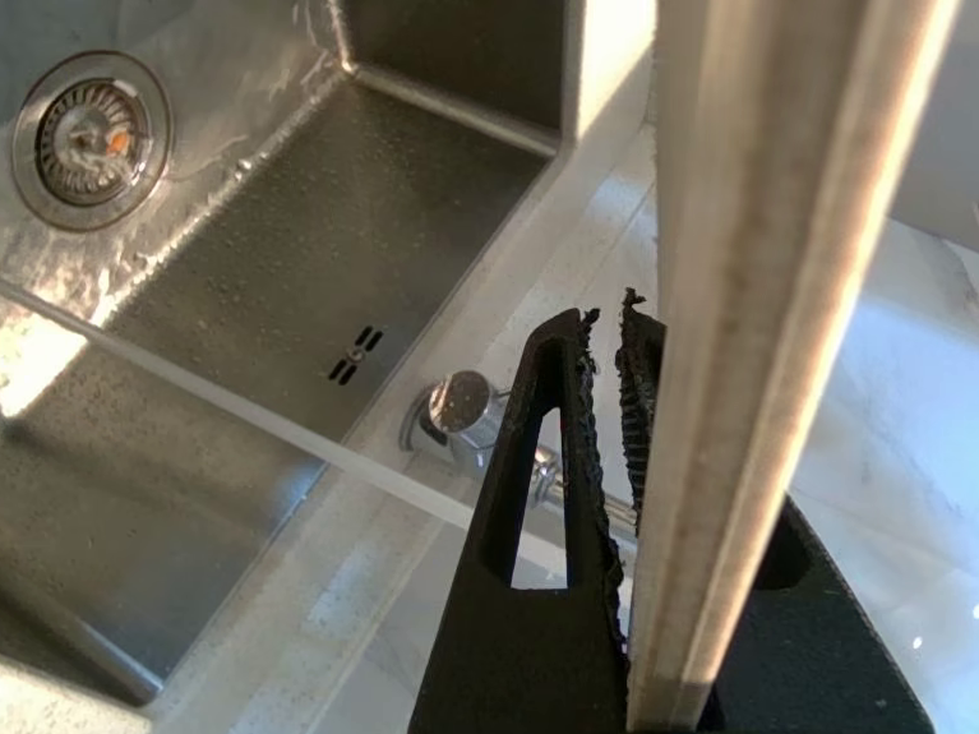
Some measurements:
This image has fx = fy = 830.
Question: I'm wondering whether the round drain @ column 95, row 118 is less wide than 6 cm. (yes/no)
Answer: No

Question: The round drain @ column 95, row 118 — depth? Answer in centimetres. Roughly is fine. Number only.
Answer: 47

